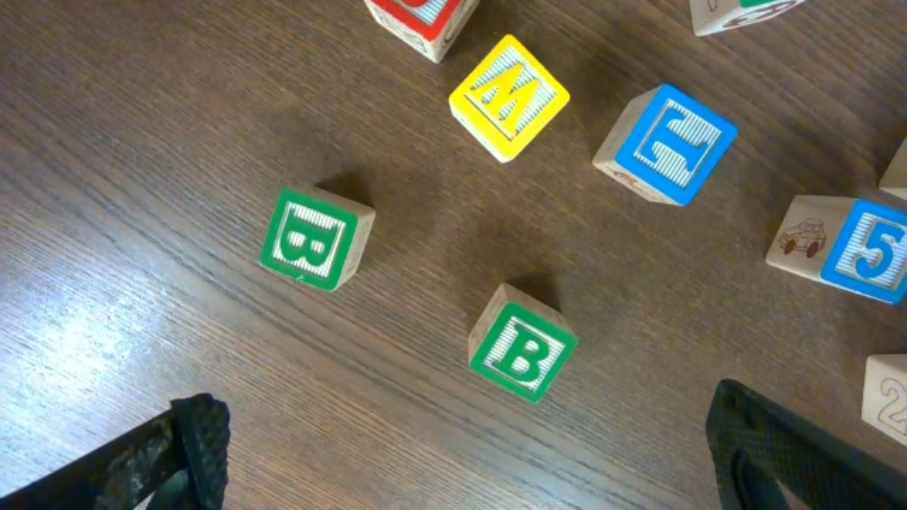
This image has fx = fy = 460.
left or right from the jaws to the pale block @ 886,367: right
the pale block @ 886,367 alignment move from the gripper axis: 17.6 cm right and 5.0 cm down
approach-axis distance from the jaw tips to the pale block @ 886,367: 7.6 cm
